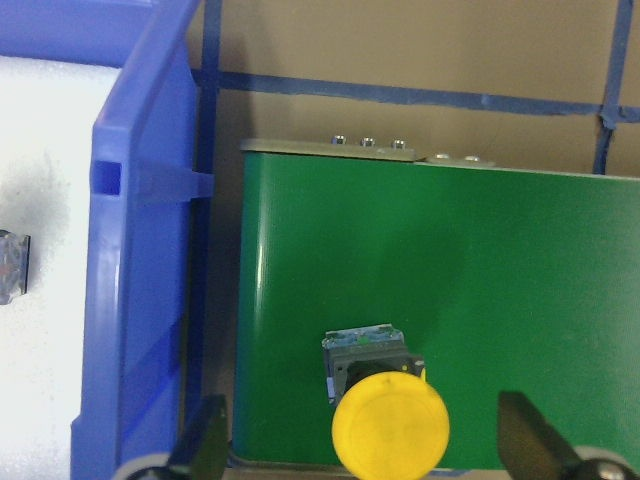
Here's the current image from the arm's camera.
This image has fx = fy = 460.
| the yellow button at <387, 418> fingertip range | 1.0 cm |
